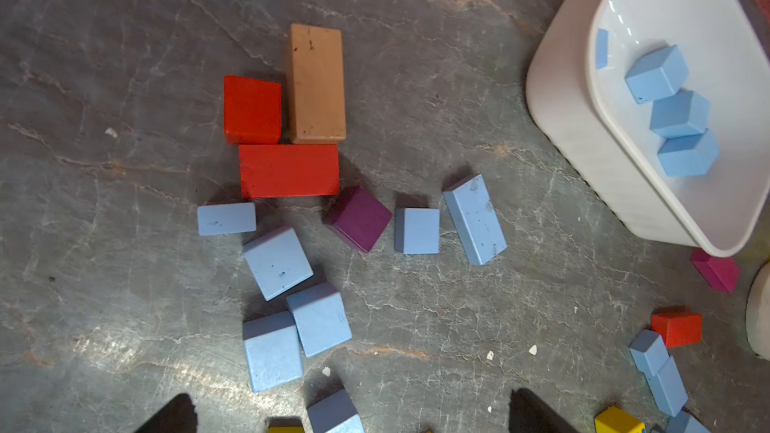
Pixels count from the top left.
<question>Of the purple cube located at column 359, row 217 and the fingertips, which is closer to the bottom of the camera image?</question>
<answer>The fingertips.</answer>
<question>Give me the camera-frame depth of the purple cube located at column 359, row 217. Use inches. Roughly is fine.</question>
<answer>Approx. 8 inches.</answer>
